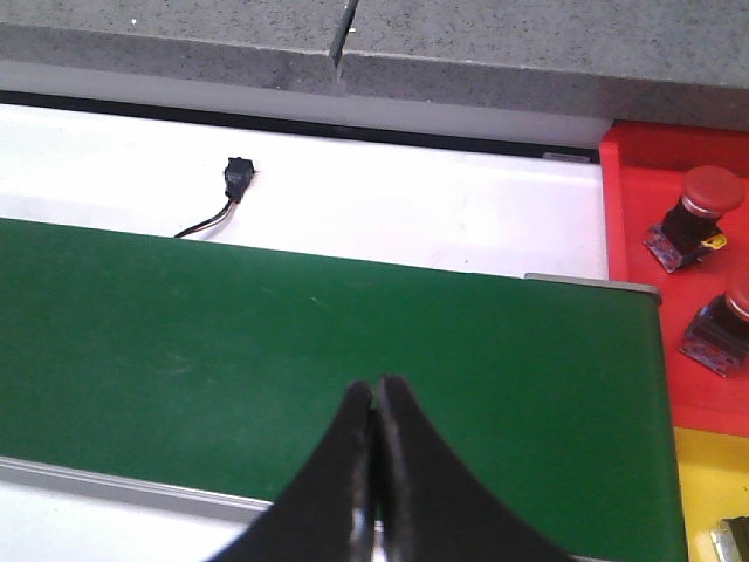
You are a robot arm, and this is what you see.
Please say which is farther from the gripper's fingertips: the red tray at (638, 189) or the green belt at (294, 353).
The red tray
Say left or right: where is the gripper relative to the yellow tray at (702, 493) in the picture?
Left
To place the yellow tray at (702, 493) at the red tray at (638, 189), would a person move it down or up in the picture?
Up
